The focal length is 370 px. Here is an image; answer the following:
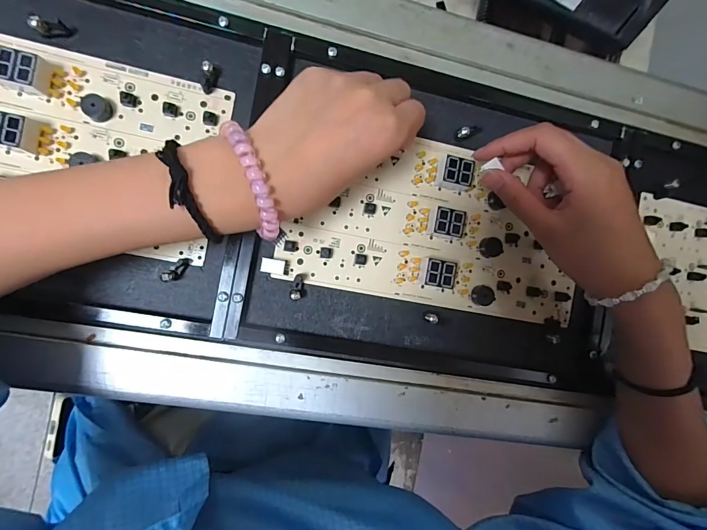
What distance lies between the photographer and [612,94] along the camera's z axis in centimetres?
32.0

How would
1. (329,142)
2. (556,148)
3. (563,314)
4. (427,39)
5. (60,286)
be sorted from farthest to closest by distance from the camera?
(563,314), (427,39), (60,286), (556,148), (329,142)

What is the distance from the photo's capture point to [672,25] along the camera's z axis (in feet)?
1.81

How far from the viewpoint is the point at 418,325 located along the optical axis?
30.2 cm

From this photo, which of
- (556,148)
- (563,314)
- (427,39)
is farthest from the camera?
(563,314)

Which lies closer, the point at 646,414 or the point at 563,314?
the point at 646,414

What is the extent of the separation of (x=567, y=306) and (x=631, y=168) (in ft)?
0.44

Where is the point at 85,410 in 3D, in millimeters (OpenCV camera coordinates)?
(-304, 165, 419)

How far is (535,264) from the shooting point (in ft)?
1.05

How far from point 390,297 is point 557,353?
15.7 cm

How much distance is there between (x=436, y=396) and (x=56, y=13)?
38.9 centimetres

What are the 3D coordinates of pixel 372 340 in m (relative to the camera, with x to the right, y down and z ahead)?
(0.015, 0.061, 0.297)

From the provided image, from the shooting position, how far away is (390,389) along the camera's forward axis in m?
0.29

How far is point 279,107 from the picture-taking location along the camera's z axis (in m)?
0.21

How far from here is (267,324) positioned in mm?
281

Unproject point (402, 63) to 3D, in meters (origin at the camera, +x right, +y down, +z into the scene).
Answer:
(0.039, -0.160, 0.295)

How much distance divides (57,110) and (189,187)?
157mm

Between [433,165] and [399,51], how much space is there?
92 millimetres

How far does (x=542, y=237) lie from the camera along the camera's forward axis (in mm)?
252

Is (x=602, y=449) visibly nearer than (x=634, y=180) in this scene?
Yes

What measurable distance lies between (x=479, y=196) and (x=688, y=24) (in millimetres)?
530

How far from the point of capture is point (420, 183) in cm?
30.2
